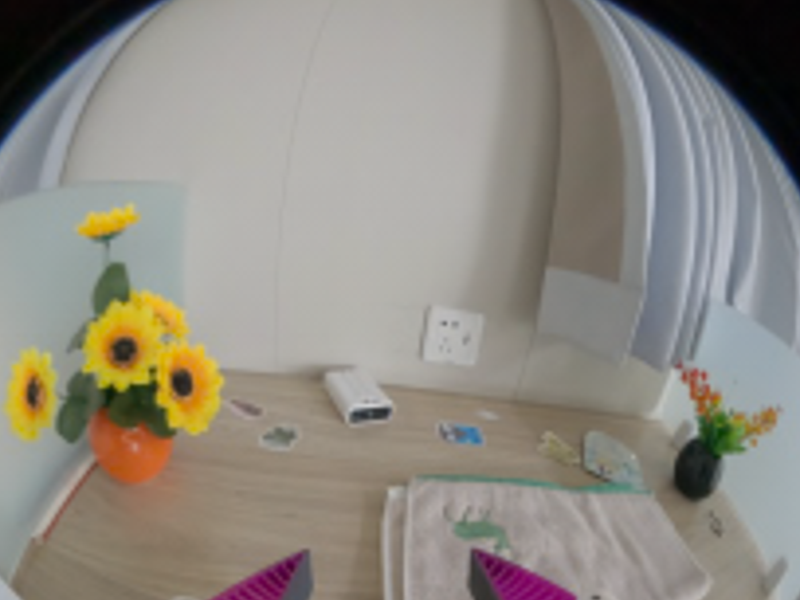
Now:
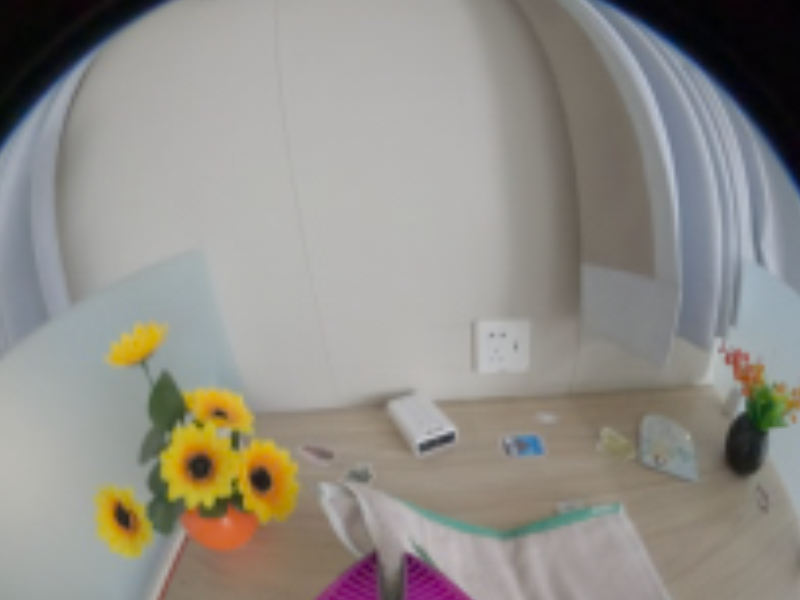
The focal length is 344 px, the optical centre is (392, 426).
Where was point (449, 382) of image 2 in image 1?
[392, 365]
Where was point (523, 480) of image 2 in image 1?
[459, 464]
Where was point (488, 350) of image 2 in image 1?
[437, 339]
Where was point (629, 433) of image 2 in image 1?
[573, 442]
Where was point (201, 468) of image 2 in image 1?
[125, 351]
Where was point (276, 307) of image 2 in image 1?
[238, 256]
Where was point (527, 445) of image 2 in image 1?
[465, 434]
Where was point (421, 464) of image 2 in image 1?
[351, 433]
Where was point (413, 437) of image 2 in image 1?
[347, 404]
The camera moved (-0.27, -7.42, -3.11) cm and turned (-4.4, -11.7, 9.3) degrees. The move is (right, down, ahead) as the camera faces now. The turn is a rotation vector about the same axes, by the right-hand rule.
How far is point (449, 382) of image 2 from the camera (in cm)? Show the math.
In image 1: (392, 365)
Lens distortion: small
Corrected for the turn = (392, 365) rotated by (4.4, 11.7, -9.3) degrees = (451, 331)
Disparity in y = 331 - 382 = -51 px
Pixels from centre = 331 - 426 = -95 px
Depth = (focal length · move down - pixels from centre · move ahead) / disparity = (344 · (-7.42) - (-95) · (-3.11)) / (-51) = (-2552.48 - 295.45) / (-51) = -2847.93 / (-51) = 55.8 cm
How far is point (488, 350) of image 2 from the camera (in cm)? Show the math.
In image 1: (437, 339)
Lens distortion: small
Corrected for the turn = (437, 339) rotated by (4.4, 11.7, -9.3) degrees = (495, 293)
Disparity in y = 293 - 350 = -57 px
Pixels from centre = 293 - 426 = -133 px
Depth = (focal length · move down - pixels from centre · move ahead) / disparity = (344 · (-7.42) - (-133) · (-3.11)) / (-57) = (-2552.48 - 413.63) / (-57) = -2966.11 / (-57) = 52.0 cm
